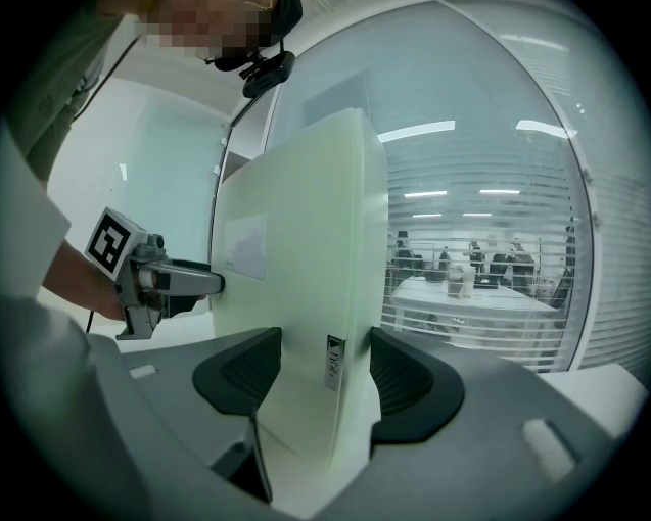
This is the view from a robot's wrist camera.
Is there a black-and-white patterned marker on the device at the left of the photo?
Yes, there is one.

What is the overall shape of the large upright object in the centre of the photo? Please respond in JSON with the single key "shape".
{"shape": "rectangular"}

Which one is less deep in the scene, point (191, 209) or point (374, 221)?
point (374, 221)

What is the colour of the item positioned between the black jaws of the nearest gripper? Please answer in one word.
Green

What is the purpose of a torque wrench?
A torque wrench is used to tighten a fastener to a specified torque.

